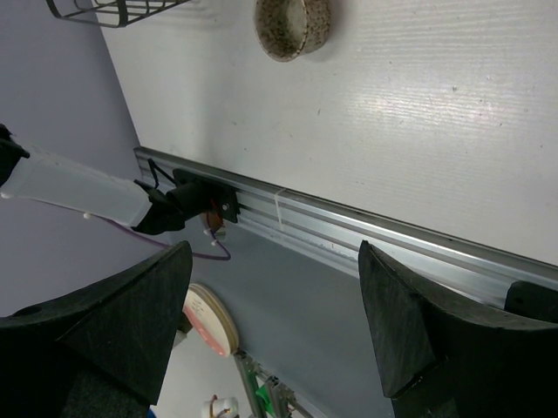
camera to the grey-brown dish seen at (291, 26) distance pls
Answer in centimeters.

34.9 centimeters

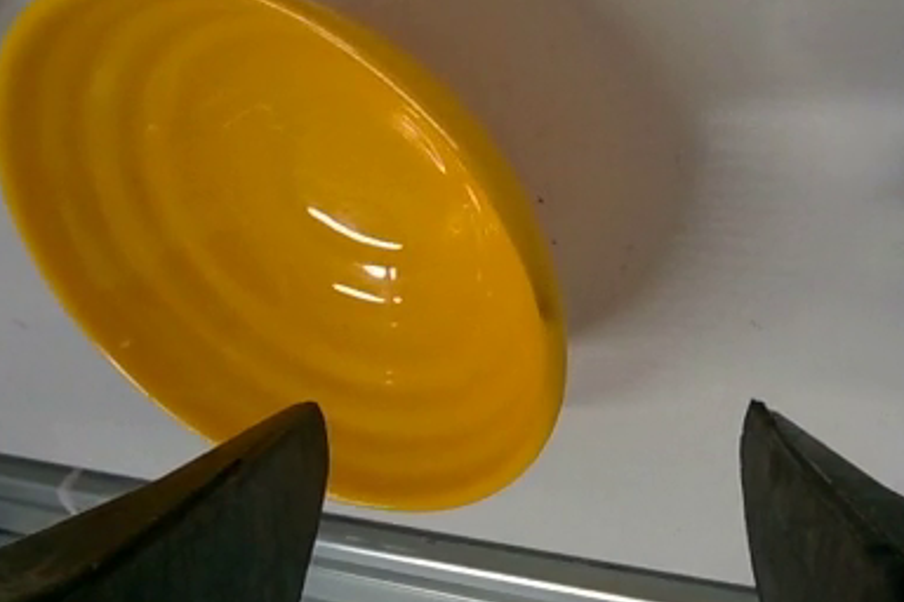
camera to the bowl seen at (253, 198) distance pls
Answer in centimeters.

21.5 centimeters

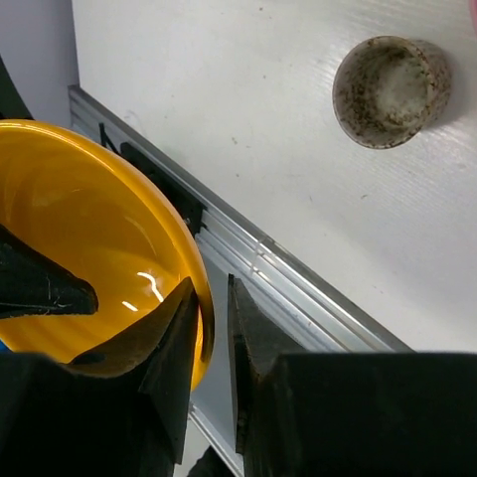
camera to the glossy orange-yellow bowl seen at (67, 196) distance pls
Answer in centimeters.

17.2 centimeters

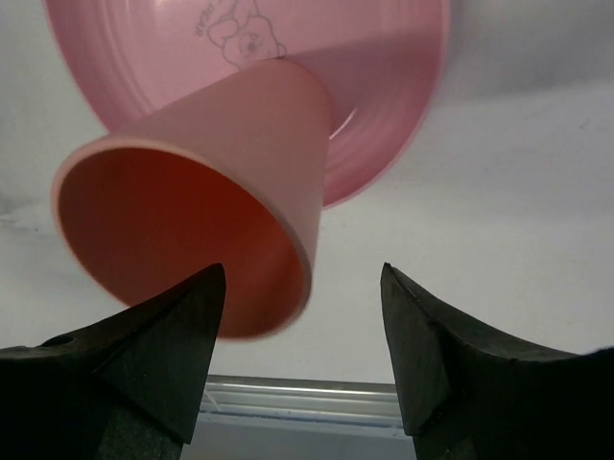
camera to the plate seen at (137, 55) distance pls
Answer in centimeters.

21.3 centimeters

